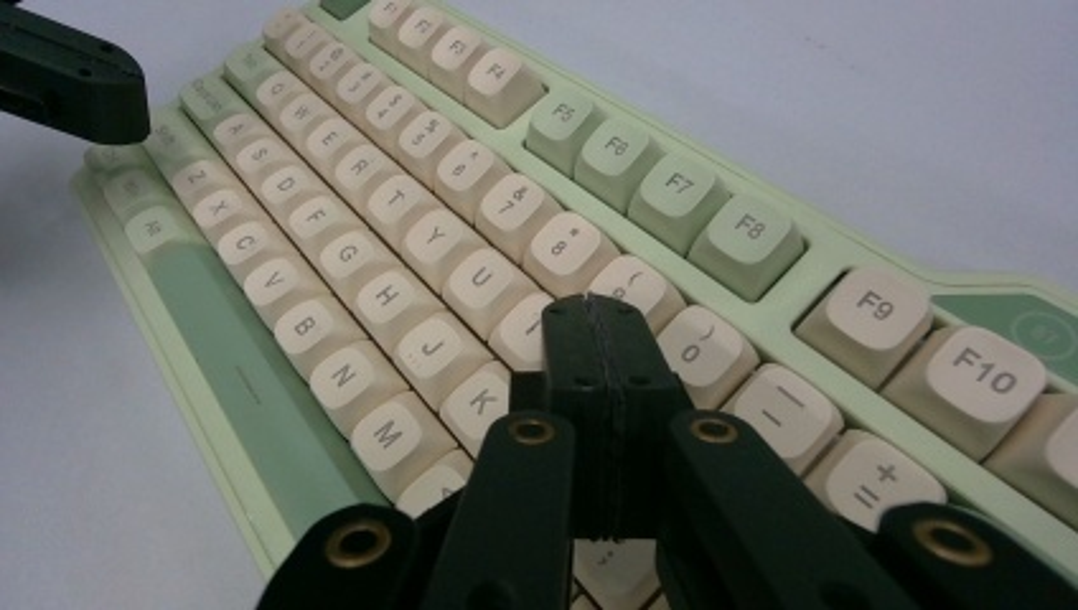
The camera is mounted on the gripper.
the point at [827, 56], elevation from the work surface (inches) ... 0.0
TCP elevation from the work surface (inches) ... 1.4
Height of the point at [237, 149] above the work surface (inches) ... 1.1
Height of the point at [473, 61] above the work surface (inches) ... 1.4
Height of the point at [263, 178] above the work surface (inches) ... 1.1
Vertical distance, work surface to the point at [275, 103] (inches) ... 1.2
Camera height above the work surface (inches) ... 5.3
